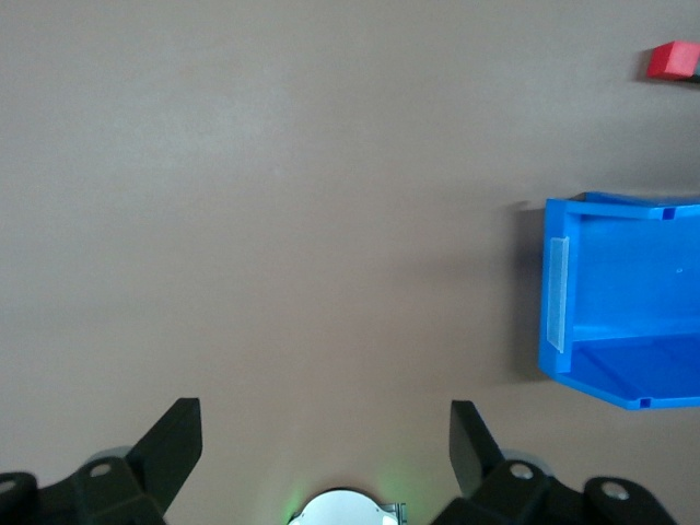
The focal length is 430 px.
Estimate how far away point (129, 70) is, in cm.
54.8
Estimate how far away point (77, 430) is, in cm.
68.3
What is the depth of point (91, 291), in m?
0.62
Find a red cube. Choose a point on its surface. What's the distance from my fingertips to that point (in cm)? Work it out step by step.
Where the fingertips would meet: pixel (326, 427), depth ≈ 16.4 cm
Red cube: pixel (673, 60), depth ≈ 50.6 cm
Ahead = object depth - fingertip depth = 50.6 - 16.4 = 34.2 cm
Right of the fingertips ≈ 39.5 cm
Down from the fingertips ≈ -31.0 cm
Total distance = √(ahead² + right² + down²) = √(34.2² + 39.5² + (-31.0)²) = 60.8 cm
